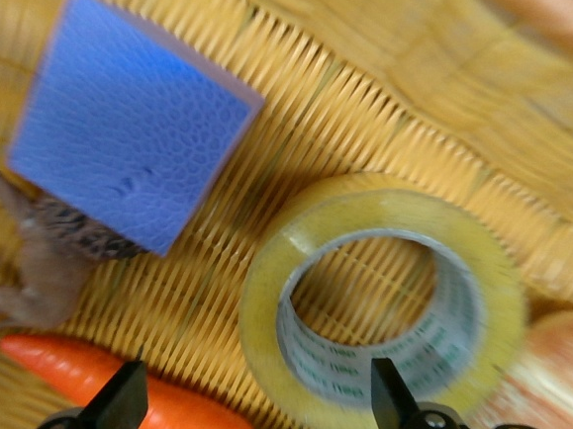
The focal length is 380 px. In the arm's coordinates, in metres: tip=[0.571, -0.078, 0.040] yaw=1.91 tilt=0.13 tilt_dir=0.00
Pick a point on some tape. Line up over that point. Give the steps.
Tape: pixel (453, 355)
Where the gripper would land: (260, 365)
Gap right in the image ≈ 0.081 m
Gap up in the image ≈ 0.005 m
Image right, in the arm's axes = (cos(yaw), sin(yaw)) = (cos(1.91), sin(1.91)) = (-0.333, 0.943)
Image up, in the arm's axes = (-sin(yaw), cos(yaw)) = (-0.943, -0.333)
Move = gap right × image right + gap up × image up = 0.081 × (-0.333, 0.943) + 0.005 × (-0.943, -0.333) = (-0.032, 0.075) m
Target = tip + move = (0.571, -0.078) + (-0.032, 0.075) = (0.539, -0.003) m
Distance to move = √((-0.032)² + 0.075²) = 0.082 m
Lined up to begin with (within 0.02 m)? 0.082 ≥ 0.02, so no
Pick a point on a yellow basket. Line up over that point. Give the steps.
Yellow basket: pixel (418, 85)
Where the gripper would land: (260, 365)
Gap right in the image ≈ 0.064 m
Gap up in the image ≈ 0.114 m
Image right, in the arm's axes = (cos(yaw), sin(yaw)) = (cos(1.91), sin(1.91)) = (-0.333, 0.943)
Image up, in the arm's axes = (-sin(yaw), cos(yaw)) = (-0.943, -0.333)
Move = gap right × image right + gap up × image up = 0.064 × (-0.333, 0.943) + 0.114 × (-0.943, -0.333) = (-0.129, 0.022) m
Target = tip + move = (0.571, -0.078) + (-0.129, 0.022) = (0.442, -0.056) m
Distance to move = √((-0.129)² + 0.022²) = 0.131 m
Lined up to begin with (within 0.02 m)? 0.131 ≥ 0.02, so no
